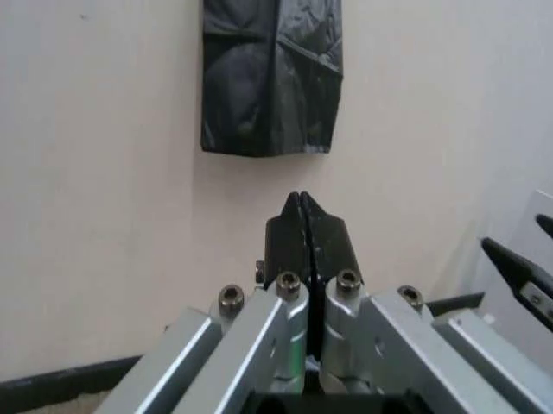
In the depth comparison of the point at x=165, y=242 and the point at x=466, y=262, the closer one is the point at x=165, y=242.
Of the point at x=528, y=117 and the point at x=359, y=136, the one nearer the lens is the point at x=359, y=136.
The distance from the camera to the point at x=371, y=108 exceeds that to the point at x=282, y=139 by 16.3 cm.
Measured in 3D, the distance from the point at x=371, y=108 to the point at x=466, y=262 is 65.2 cm.
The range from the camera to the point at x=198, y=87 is 42.3 cm.
